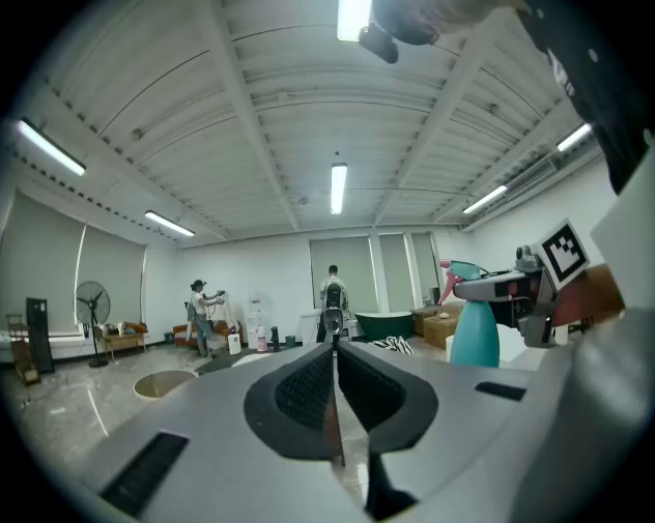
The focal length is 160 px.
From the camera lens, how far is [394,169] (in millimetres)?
2065

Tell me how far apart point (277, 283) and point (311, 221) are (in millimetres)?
1669

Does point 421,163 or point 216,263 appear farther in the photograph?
point 216,263

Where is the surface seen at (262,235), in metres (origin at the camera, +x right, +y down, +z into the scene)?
(-1.559, -0.624, 3.574)

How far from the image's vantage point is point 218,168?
1649 mm

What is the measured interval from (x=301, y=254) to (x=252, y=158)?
2.35 metres

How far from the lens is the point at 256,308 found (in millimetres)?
3150

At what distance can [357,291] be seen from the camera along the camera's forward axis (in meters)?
3.61

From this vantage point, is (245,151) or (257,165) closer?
(245,151)

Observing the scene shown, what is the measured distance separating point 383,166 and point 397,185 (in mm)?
421

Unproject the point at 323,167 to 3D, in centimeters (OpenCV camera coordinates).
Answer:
(-5.3, -132.1, 198.3)

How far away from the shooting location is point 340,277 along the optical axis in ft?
12.06

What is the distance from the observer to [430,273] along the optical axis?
3694mm

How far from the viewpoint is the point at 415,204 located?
307.1 cm

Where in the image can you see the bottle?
(475,331)

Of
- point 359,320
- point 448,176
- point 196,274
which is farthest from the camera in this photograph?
point 196,274

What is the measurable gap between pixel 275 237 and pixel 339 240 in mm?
1601

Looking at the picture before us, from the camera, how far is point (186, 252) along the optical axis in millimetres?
3585
